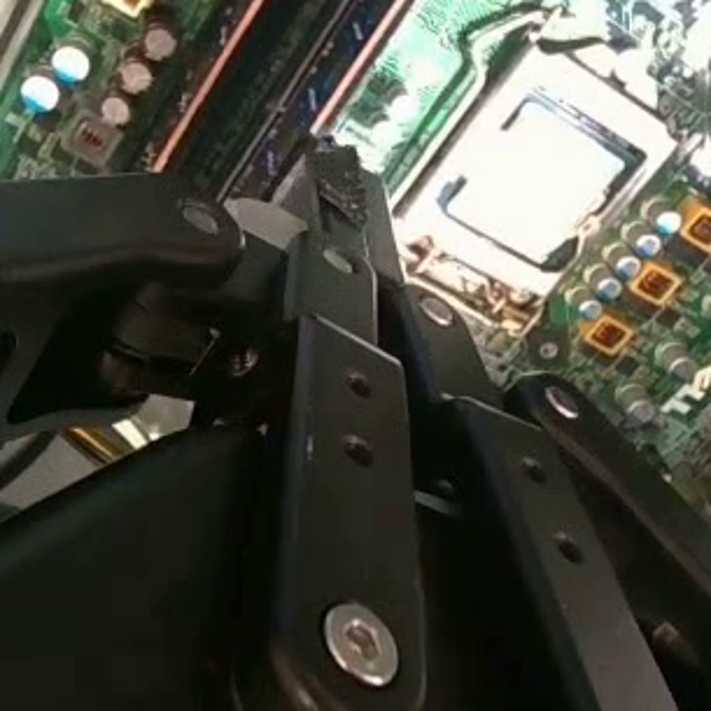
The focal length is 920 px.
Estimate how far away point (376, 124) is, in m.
0.215
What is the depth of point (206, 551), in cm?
7.4
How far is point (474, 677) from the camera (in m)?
0.074
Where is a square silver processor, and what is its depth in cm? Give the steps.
Position in the image: (555, 150)
Edges: (456, 259), (614, 84)
Size in the image = sqrt((614 - 456)^2 + (259 - 84)^2) = 236 px
True size: about 5.6 cm
Depth = focal length * true size / size in the image = 920 * 5.6 / 236 = 21.8 cm
